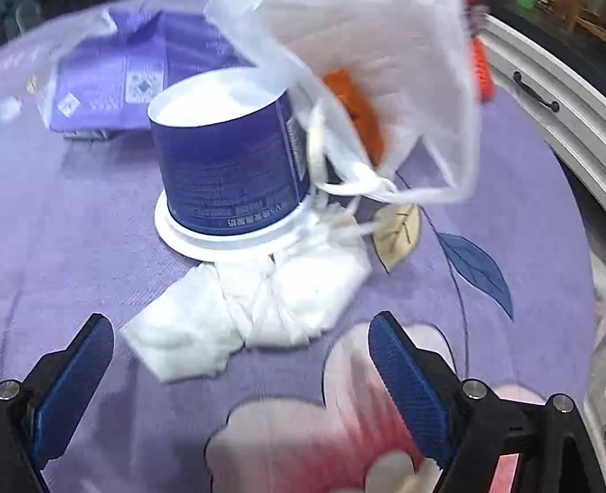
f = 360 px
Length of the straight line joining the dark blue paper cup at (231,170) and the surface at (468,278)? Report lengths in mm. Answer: 131 mm
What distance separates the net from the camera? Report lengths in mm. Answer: no net visible
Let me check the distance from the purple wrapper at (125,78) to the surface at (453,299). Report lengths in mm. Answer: 216 mm
